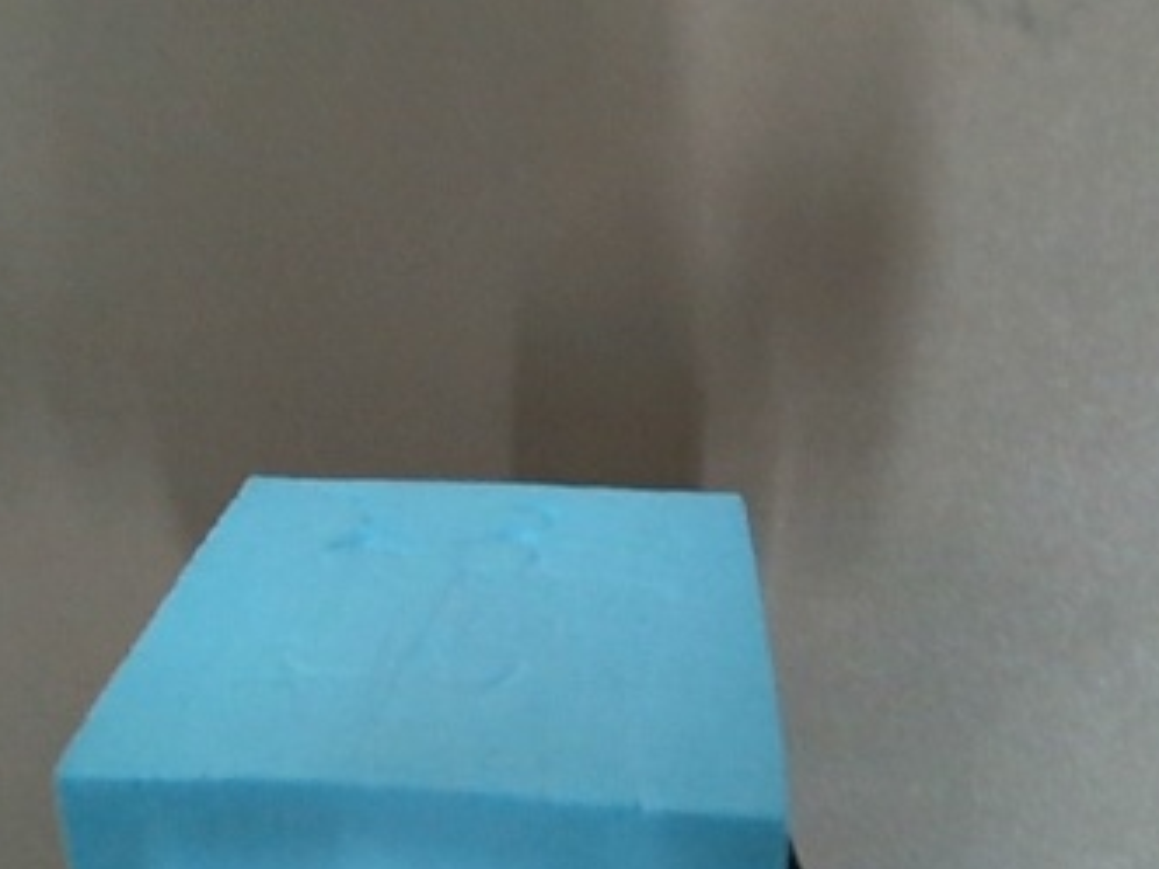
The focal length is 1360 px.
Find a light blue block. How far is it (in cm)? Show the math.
Location: (427, 804)
Opposite edges: (71, 851), (783, 851)
Apparent size = 783 - 71 = 712 px
Physical size ≈ 5.9 cm
Depth = focal length * physical size / apparent size = 1360 * 5.9 / 712 = 11.3 cm
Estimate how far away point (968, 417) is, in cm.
17.1
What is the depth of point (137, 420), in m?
0.193
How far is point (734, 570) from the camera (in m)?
0.140
